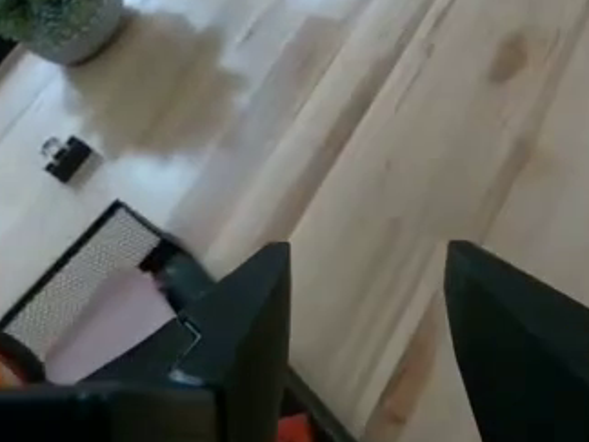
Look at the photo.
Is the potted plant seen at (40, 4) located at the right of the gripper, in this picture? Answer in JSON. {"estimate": false}
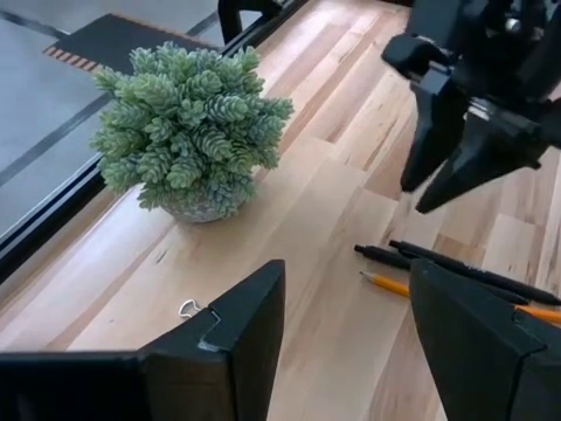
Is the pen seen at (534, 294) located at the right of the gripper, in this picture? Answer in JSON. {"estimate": true}
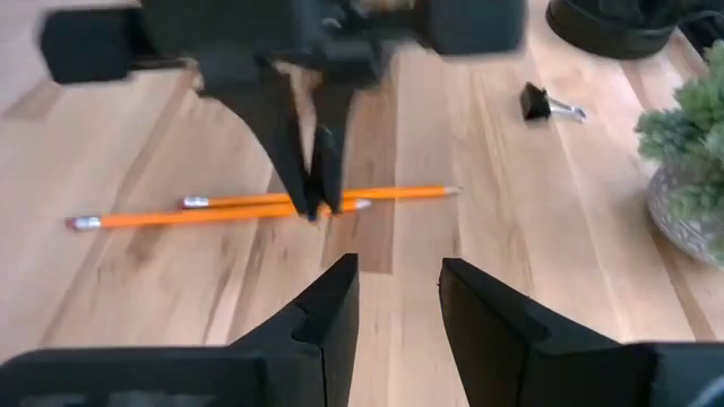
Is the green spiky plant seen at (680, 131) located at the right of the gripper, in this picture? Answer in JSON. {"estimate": true}
